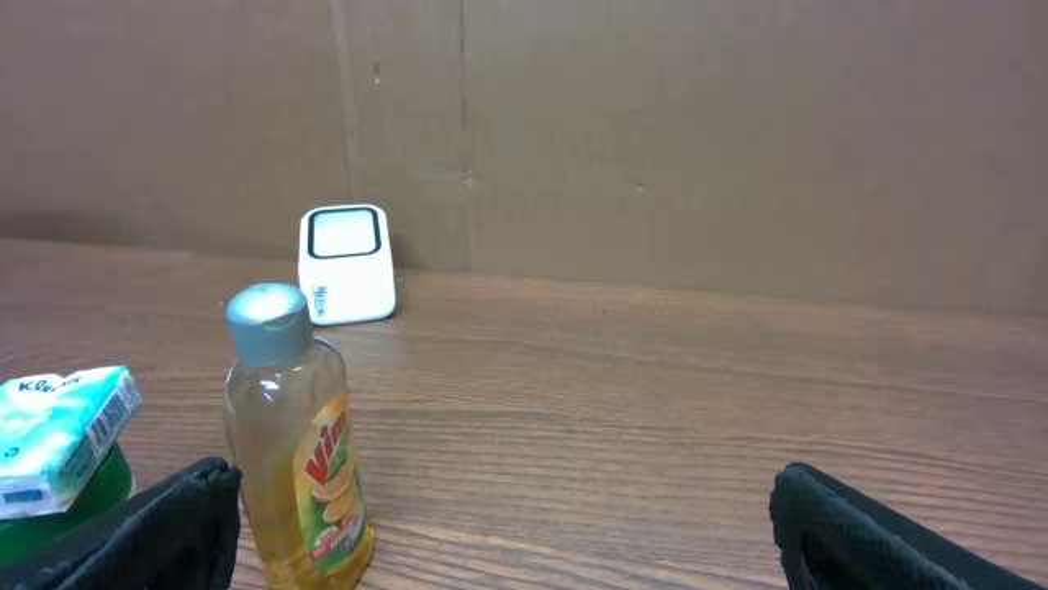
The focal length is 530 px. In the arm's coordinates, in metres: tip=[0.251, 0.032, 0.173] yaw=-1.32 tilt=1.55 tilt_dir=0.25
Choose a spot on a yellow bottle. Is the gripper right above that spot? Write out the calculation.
Yellow bottle: at (289, 435)
Going straight down, the gripper lands: below the image
Offset right in the image ~ -0.098 m
Offset up in the image ~ 0.105 m
Image right, in the arm's axes = (cos(yaw), sin(yaw)) = (cos(-1.32), sin(-1.32)) = (0.248, -0.969)
Image up, in the arm's axes = (-sin(yaw), cos(yaw)) = (0.969, 0.248)
Move = offset right * image right + offset up * image up = -0.098 * (0.248, -0.969) + 0.105 * (0.969, 0.248) = (0.077, 0.121) m
Target = tip + move = (0.251, 0.032) + (0.077, 0.121) = (0.328, 0.153) m
Length of the move = sqrt(0.077**2 + 0.121**2) = 0.143 m
Lined up (within 0.02 m)? 0.143 >= 0.02, so no
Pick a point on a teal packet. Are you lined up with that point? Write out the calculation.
Teal packet: at (67, 412)
Going straight down, the gripper lands: below the image
Offset right in the image ~ -0.199 m
Offset up in the image ~ 0.113 m
Image right, in the arm's axes = (cos(yaw), sin(yaw)) = (cos(-1.32), sin(-1.32)) = (0.248, -0.969)
Image up, in the arm's axes = (-sin(yaw), cos(yaw)) = (0.969, 0.248)
Move = offset right * image right + offset up * image up = -0.199 * (0.248, -0.969) + 0.113 * (0.969, 0.248) = (0.060, 0.221) m
Target = tip + move = (0.251, 0.032) + (0.060, 0.221) = (0.311, 0.253) m
Length of the move = sqrt(0.060**2 + 0.221**2) = 0.229 m
Lined up (within 0.02 m)? 0.229 >= 0.02, so no
